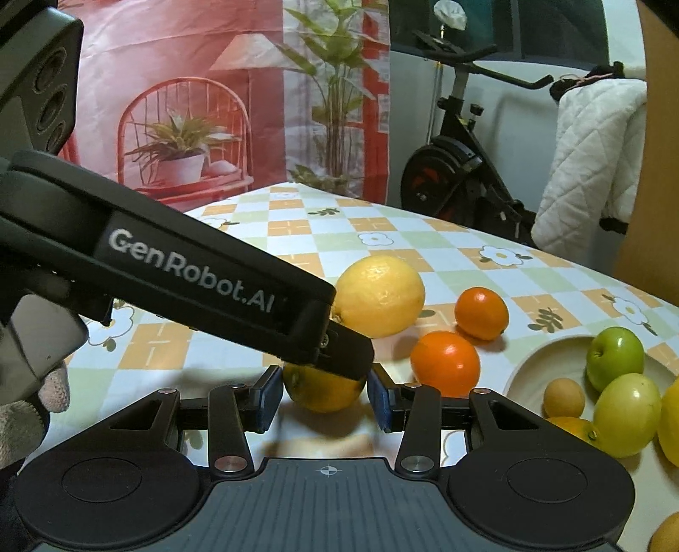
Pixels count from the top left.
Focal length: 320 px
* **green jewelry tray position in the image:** Green jewelry tray not found
* **the pale oval dish depth:** 159 millimeters
* **estimated depth of the point at <400, 134>:** 1398 millimeters
